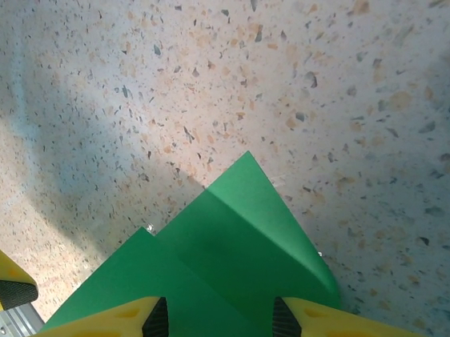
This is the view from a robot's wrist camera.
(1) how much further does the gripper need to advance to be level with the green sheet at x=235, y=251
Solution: 1.1 inches
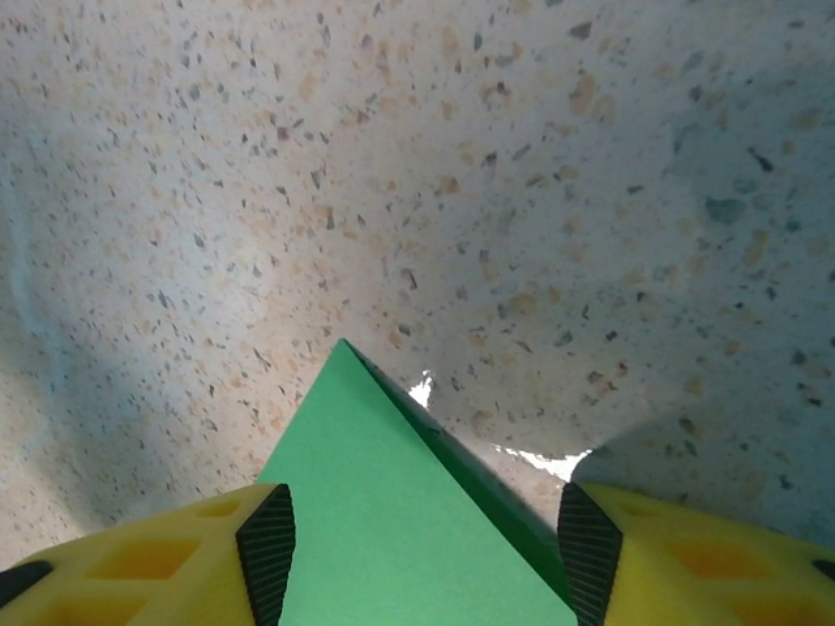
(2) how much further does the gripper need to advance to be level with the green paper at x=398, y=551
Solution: 0.6 inches
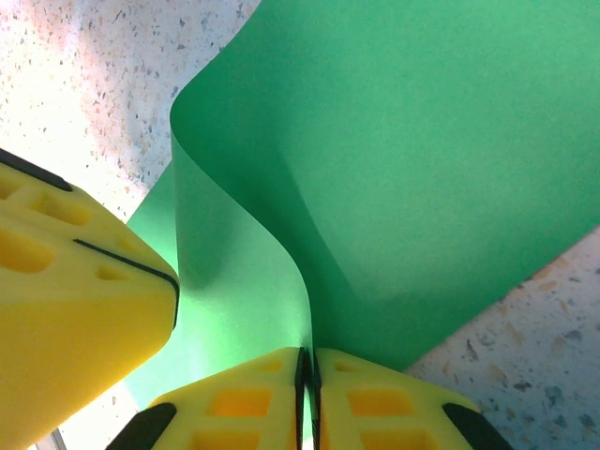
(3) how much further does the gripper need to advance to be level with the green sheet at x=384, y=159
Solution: 0.5 inches
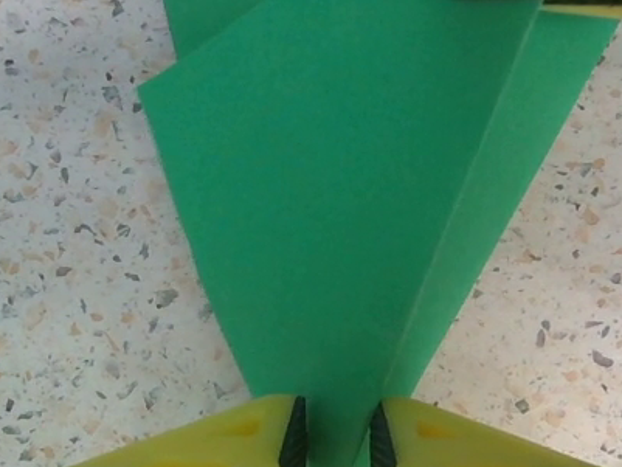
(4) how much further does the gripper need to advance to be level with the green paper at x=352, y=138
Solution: 1.1 inches
